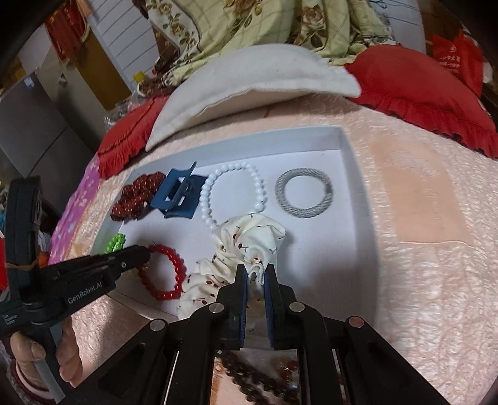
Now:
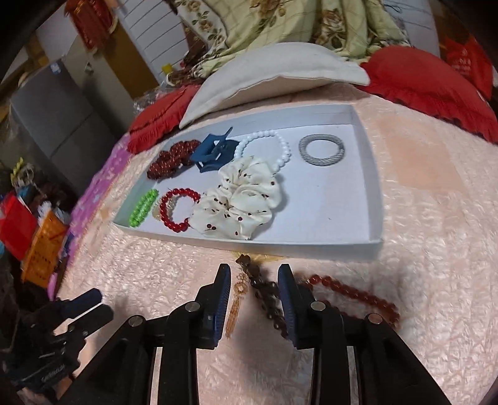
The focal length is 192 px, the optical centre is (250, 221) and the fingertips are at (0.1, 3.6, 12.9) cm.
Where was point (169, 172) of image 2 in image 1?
[133, 215]
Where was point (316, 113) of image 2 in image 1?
[297, 138]
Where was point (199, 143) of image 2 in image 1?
[163, 177]
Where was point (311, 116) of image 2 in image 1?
[291, 141]
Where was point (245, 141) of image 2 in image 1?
[212, 176]
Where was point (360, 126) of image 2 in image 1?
[350, 152]
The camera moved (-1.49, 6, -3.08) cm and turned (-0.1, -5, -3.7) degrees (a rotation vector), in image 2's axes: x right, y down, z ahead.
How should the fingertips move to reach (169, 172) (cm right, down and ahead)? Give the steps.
Match in image 1: (133, 215)
Lens distortion: too large to triangulate
Estimated depth ≈ 28.2 cm
Right of the camera ≈ -13.0 cm
Down from the camera ≈ -7.8 cm
Offset = (right, down, depth) − fingertips = (-13.0, -7.8, 28.2) − (0.1, 3.6, 12.9) = (-13.1, -11.4, 15.3) cm
Is that point where the fingertips would close? no
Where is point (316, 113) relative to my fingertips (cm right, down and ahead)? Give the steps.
Match in image 1: (297, 138)
Lens distortion: too large to triangulate
Estimated depth ≈ 22.8 cm
Right of the camera ≈ 9.2 cm
Down from the camera ≈ -15.1 cm
Offset = (right, down, depth) − fingertips = (9.2, -15.1, 22.8) − (0.1, 3.6, 12.9) = (9.1, -18.7, 9.9) cm
Is that point where the fingertips would close? no
